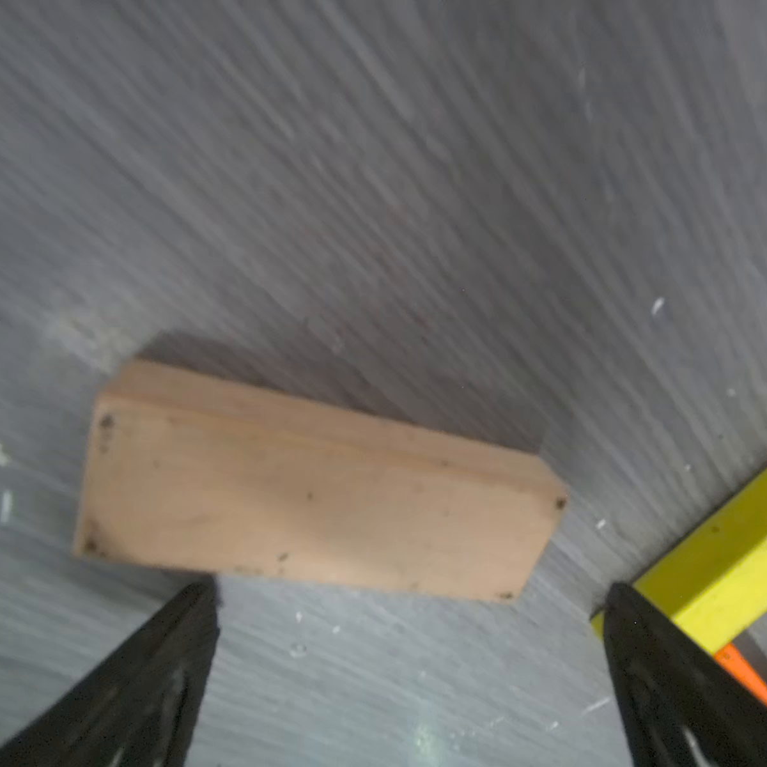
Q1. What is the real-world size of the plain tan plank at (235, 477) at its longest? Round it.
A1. 3 inches

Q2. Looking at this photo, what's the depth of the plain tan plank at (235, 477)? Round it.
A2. 3 inches

